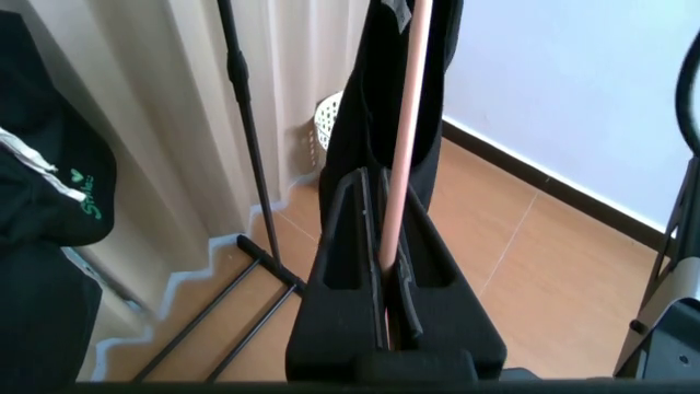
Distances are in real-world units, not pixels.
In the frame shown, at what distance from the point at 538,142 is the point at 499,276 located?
57.0cm

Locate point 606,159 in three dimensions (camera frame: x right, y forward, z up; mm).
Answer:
(951, 1294, 136)

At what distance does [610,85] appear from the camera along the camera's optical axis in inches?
45.13

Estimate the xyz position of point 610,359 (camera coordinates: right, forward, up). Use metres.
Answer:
(0.844, 1.125, -0.520)

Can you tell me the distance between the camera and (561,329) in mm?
1173

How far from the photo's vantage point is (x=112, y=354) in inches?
41.11

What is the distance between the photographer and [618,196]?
1.35 metres

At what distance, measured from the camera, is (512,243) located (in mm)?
1371

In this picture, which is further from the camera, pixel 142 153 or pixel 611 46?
pixel 611 46

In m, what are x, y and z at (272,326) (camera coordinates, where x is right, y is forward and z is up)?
(-0.229, 1.119, -0.408)

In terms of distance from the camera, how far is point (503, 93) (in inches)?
55.02

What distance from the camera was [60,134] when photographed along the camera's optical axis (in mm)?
440

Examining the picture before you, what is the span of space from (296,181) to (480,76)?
0.85 meters

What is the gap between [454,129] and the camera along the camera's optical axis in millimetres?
1642

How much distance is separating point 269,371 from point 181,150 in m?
0.67

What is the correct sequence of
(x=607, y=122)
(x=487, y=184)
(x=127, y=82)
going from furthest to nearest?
(x=487, y=184) > (x=607, y=122) > (x=127, y=82)

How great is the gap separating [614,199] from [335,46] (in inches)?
47.28

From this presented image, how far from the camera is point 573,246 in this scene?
1381mm

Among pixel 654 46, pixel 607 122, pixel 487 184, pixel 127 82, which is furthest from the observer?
pixel 487 184

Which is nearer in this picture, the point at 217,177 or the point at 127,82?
the point at 127,82

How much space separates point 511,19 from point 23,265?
1.42m

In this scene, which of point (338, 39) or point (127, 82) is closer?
point (127, 82)

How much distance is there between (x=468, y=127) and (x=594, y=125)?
0.48m
